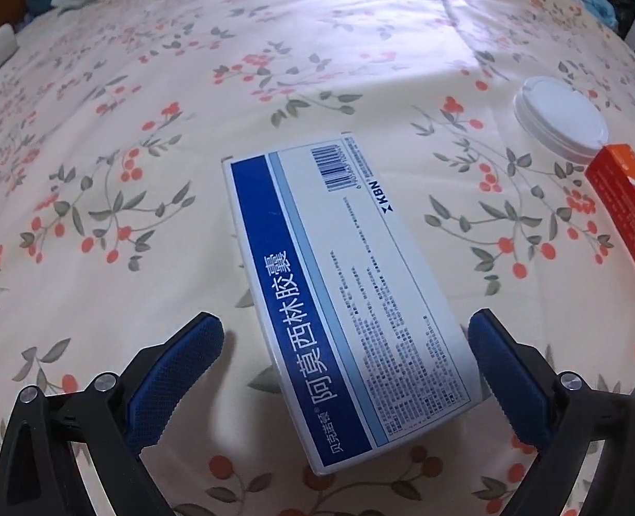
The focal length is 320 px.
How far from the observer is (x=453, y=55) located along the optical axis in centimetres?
22.0

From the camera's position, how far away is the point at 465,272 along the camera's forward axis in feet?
0.435

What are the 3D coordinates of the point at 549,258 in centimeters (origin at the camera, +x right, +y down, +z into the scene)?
(12.0, 0.3, 13.4)

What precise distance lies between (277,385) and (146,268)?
8.1 centimetres

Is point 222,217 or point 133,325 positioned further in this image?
point 222,217

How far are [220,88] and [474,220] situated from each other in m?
0.192

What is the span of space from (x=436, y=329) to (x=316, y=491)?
0.256 ft

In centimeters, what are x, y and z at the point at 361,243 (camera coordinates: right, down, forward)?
(1.8, -0.6, 13.3)

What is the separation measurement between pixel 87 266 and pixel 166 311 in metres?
0.058

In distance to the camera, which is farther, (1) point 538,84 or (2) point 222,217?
(1) point 538,84

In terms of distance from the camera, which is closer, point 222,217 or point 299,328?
point 299,328

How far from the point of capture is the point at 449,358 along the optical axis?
111mm

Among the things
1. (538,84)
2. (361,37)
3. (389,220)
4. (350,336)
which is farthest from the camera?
(361,37)

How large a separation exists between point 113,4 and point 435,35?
695 mm

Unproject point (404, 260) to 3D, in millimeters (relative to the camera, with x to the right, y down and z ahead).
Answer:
(36, 1, 131)

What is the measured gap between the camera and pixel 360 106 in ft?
0.599

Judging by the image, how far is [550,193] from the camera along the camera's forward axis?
0.152m

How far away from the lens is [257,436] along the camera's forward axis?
0.344 ft

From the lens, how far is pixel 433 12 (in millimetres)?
277

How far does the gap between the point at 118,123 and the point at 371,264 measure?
0.209 metres

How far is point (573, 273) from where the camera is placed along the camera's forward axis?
129 millimetres

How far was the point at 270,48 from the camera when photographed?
23.1 cm

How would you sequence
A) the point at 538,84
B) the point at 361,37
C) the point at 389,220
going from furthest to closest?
the point at 361,37 > the point at 538,84 > the point at 389,220
